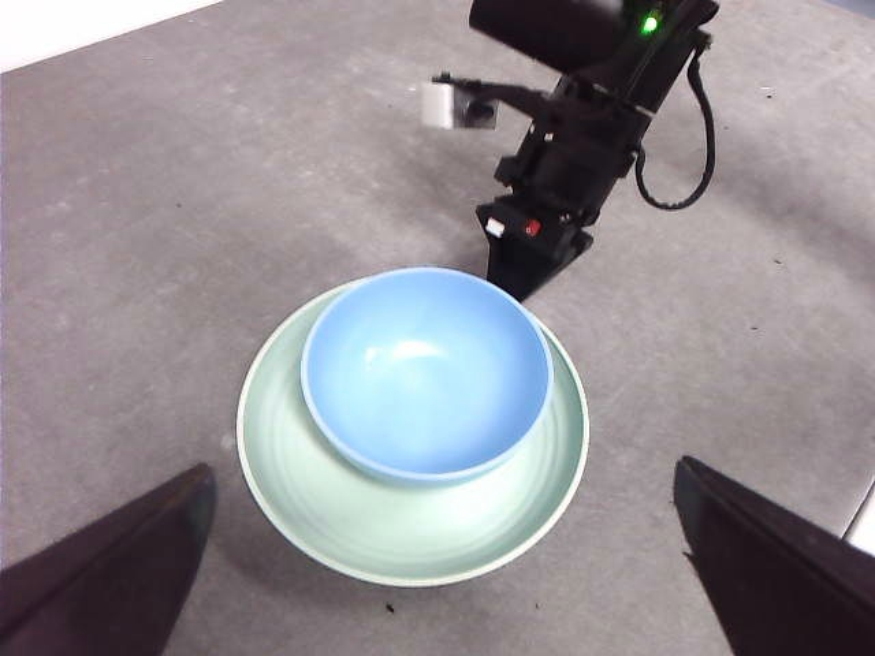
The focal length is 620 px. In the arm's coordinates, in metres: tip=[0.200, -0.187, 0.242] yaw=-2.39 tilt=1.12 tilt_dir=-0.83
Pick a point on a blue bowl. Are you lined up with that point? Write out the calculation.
Blue bowl: pixel (425, 371)
Spot straight below the gripper: below the image
Offset right in the image ≈ -0.012 m
Offset up in the image ≈ 0.180 m
Image right, in the arm's axes = (cos(yaw), sin(yaw)) = (cos(-2.39), sin(-2.39)) = (-0.731, -0.683)
Image up, in the arm's axes = (-sin(yaw), cos(yaw)) = (0.683, -0.731)
Move = offset right × image right + offset up × image up = -0.012 × (-0.731, -0.683) + 0.180 × (0.683, -0.731) = (0.132, -0.123) m
New position = tip + move = (0.200, -0.187) + (0.132, -0.123) = (0.332, -0.310) m
Length of the move = √(0.132² + (-0.123)²) = 0.180 m
Lined up (within 0.02 m)? 0.180 ≥ 0.02, so no
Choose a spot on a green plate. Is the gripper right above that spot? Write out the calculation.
Green plate: pixel (412, 540)
Spot straight below the gripper: below the image
Offset right in the image ≈ -0.017 m
Offset up in the image ≈ 0.072 m
Image right, in the arm's axes = (cos(yaw), sin(yaw)) = (cos(-2.39), sin(-2.39)) = (-0.731, -0.683)
Image up, in the arm's axes = (-sin(yaw), cos(yaw)) = (0.683, -0.731)
Move = offset right × image right + offset up × image up = -0.017 × (-0.731, -0.683) + 0.072 × (0.683, -0.731) = (0.062, -0.041) m
New position = tip + move = (0.200, -0.187) + (0.062, -0.041) = (0.262, -0.228) m
Length of the move = √(0.062² + (-0.041)²) = 0.074 m
Lined up (within 0.02 m)? 0.074 ≥ 0.02, so no
